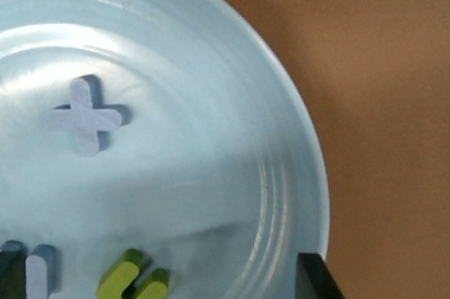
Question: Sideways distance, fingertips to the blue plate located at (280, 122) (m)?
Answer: Roughly 0.042 meters to the right for the blue plate located at (280, 122).

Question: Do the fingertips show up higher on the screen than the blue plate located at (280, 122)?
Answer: No.

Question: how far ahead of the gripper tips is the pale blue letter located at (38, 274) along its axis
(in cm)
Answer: Still 2.3 centimeters.

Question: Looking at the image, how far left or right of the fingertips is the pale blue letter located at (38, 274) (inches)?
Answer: I'd say 2.0 inches to the left.

